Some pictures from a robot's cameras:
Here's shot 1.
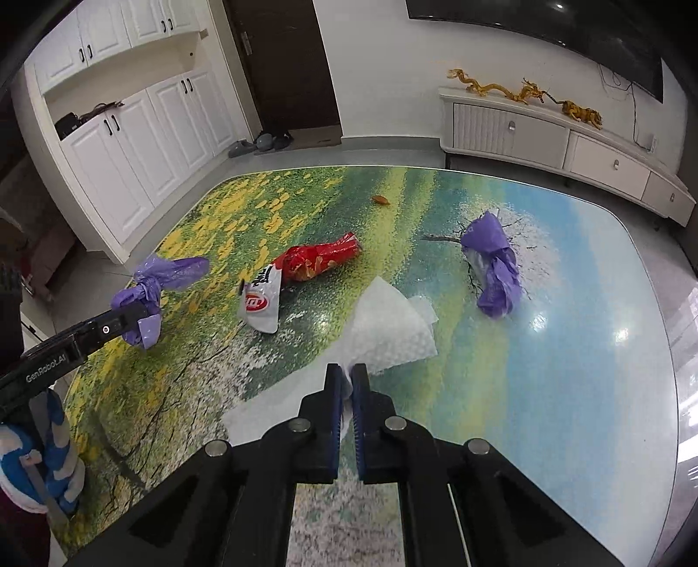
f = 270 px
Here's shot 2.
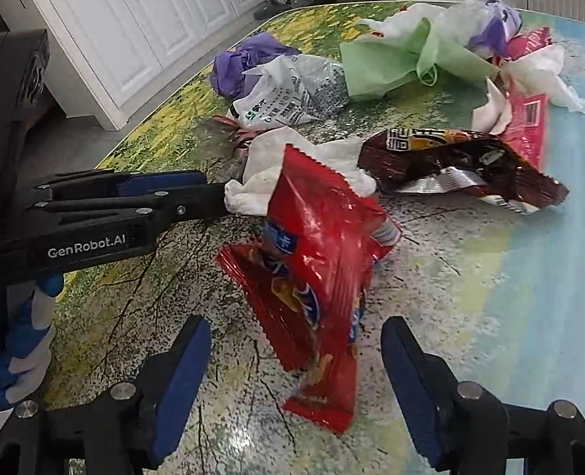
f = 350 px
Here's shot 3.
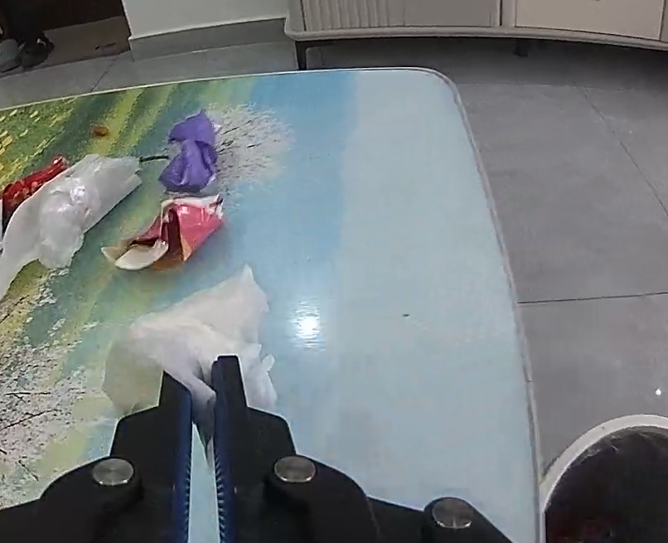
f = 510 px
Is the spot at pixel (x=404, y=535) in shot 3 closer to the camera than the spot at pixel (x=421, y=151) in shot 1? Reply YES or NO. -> YES
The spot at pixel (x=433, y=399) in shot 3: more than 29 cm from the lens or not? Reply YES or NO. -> NO
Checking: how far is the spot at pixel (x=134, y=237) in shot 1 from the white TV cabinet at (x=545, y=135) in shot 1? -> ~236.0 cm
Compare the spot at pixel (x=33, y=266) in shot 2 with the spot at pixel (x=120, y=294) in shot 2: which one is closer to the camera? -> The spot at pixel (x=33, y=266) in shot 2
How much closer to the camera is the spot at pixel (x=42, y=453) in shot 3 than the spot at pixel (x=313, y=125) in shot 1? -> 171.2 cm
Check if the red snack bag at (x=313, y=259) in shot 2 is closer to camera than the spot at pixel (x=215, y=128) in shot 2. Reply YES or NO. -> YES
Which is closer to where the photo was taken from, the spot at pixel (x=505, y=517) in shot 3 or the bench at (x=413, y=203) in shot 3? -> The spot at pixel (x=505, y=517) in shot 3
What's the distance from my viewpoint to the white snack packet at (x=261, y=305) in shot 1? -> ~16.9 cm
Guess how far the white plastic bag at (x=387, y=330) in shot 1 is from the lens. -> ~12.8 cm
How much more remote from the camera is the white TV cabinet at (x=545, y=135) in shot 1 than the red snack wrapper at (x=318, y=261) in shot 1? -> ~58.0 cm
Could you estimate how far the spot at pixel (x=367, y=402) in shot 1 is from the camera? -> ~8.8 cm
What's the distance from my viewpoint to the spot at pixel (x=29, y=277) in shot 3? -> ~28.1 cm
